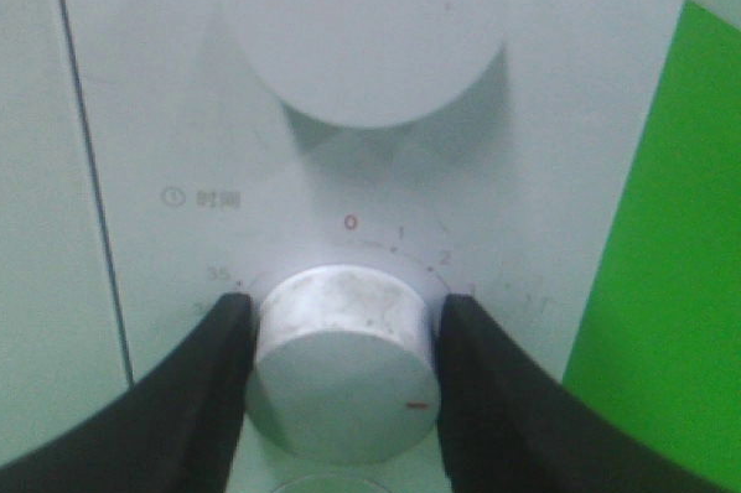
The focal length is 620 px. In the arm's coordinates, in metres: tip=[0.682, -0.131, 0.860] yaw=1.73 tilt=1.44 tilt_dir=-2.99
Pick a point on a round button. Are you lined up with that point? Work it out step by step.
Round button: at (367, 9)
Going straight down, the gripper lands at: (346, 340)
Error right in the picture: about -0.002 m
Error up in the picture: about -0.014 m, ignoring height (the point only appears above the landing spot because of the viewpoint)
Picture right, in the arm's axes = (cos(yaw), sin(yaw)) = (cos(1.73), sin(1.73)) = (-0.159, 0.987)
Picture up, in the arm's axes = (-sin(yaw), cos(yaw)) = (-0.987, -0.159)
Move = error right * picture right + error up * picture up = -0.002 * (-0.159, 0.987) + (-0.014) * (-0.987, -0.159) = (0.014, 0.000) m
Target = tip + move = (0.682, -0.131) + (0.014, 0.000) = (0.696, -0.131) m
Distance to move = sqrt(0.014^2 + 0.000^2) = 0.014 m
Lined up (within 0.02 m)? 0.014 < 0.02, so yes
